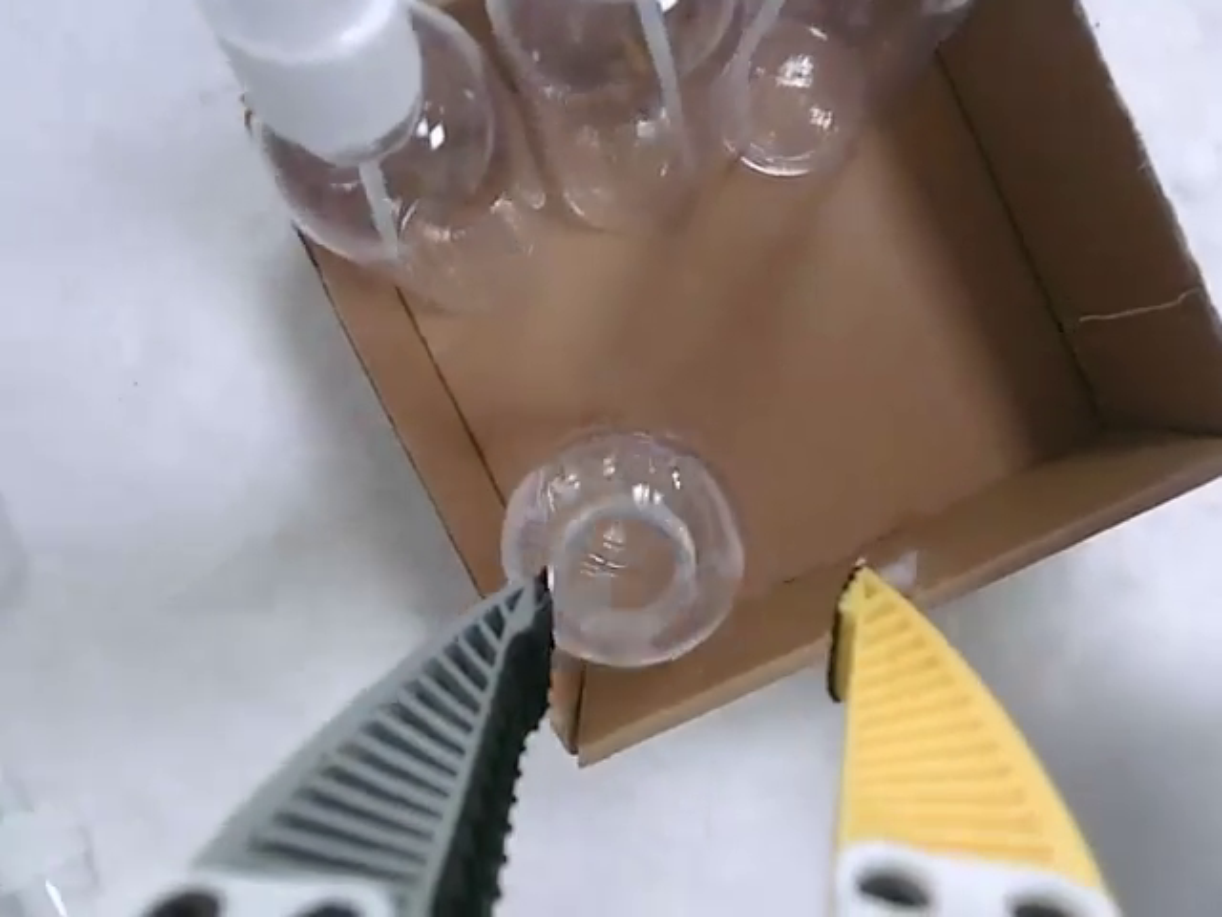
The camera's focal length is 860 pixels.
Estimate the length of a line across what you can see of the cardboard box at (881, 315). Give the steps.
Actual size ≈ 15.9 cm
Edges: (440, 513), (1160, 191)
Size in the image = sqrt((1160 - 440)^2 + (513 - 191)^2) = 789 px
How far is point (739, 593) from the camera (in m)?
0.23
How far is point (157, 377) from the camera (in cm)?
23.2
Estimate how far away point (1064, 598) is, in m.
0.23
